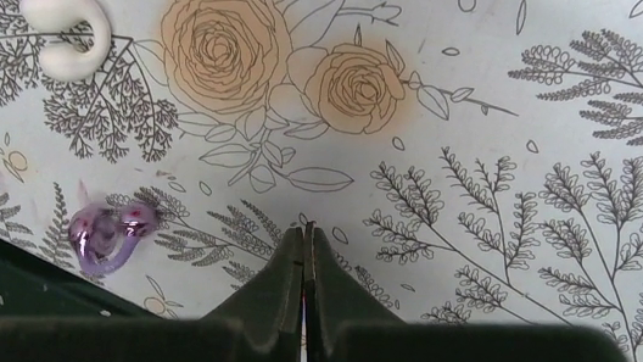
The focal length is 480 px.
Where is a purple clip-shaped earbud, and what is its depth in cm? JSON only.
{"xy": [94, 228], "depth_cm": 17.2}
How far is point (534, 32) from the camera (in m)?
0.124
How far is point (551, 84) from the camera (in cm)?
12.8
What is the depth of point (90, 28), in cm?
14.4
